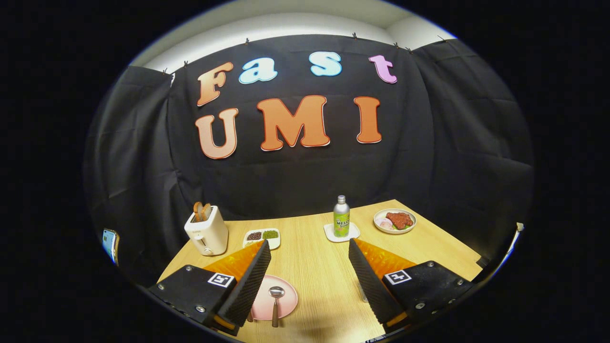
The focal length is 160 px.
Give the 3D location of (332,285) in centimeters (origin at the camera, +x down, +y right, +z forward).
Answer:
(35.0, 6.6, 33.7)

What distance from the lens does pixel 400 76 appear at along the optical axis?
754 mm

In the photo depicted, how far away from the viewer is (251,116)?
77.1 centimetres

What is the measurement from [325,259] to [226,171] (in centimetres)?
74.4

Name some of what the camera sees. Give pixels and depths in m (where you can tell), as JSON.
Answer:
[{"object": "white coaster", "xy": [353, 234], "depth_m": 0.570}, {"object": "small divided dish", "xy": [258, 237], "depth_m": 0.596}, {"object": "desk", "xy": [319, 266], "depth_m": 0.427}, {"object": "white toaster", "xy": [207, 231], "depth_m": 0.430}, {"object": "pink plate", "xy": [284, 300]}]

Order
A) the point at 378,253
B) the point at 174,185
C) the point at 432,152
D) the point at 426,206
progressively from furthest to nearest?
the point at 426,206 > the point at 432,152 > the point at 174,185 > the point at 378,253

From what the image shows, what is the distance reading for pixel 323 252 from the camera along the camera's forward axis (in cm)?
49.8

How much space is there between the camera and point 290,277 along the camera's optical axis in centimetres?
38.6

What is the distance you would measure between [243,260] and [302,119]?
2.670ft

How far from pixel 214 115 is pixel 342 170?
86.6 cm

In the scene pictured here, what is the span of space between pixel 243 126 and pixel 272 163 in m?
0.300

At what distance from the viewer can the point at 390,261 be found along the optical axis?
88 mm

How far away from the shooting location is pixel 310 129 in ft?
2.616

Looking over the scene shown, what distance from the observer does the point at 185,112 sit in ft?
2.350

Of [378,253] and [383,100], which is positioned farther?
[383,100]

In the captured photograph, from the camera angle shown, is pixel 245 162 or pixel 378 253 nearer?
pixel 378 253

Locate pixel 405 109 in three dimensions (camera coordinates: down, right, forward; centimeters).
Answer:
(-52.4, 64.5, 80.7)

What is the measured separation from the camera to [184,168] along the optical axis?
0.787 metres
